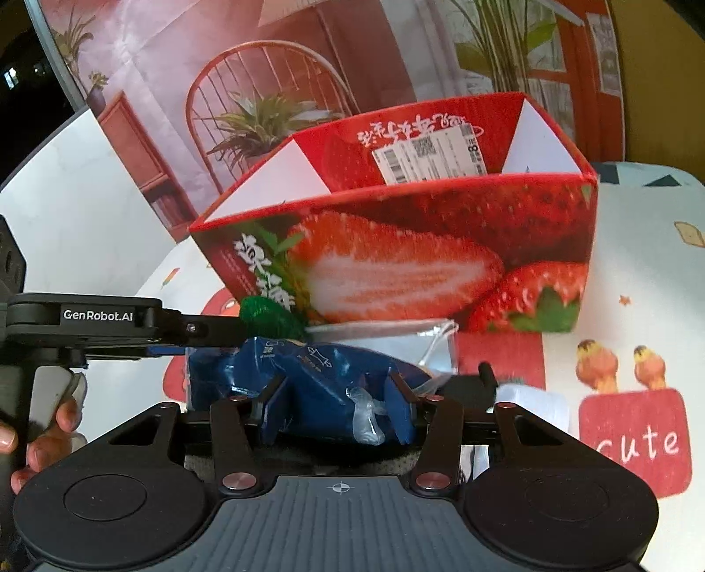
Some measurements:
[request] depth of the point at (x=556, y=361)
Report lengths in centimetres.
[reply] 20.6 centimetres
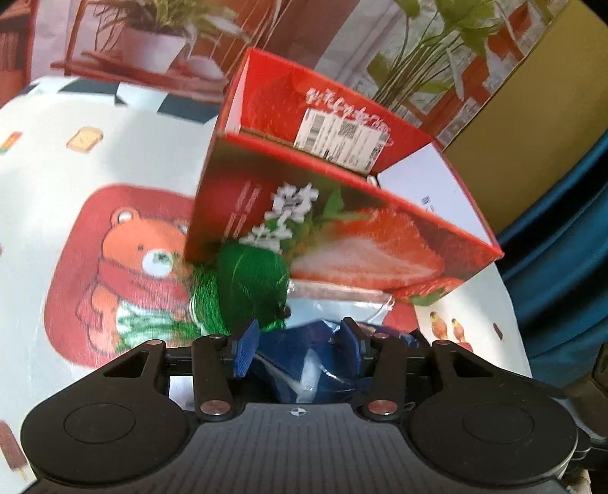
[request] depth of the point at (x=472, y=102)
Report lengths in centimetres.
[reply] 49.8 centimetres
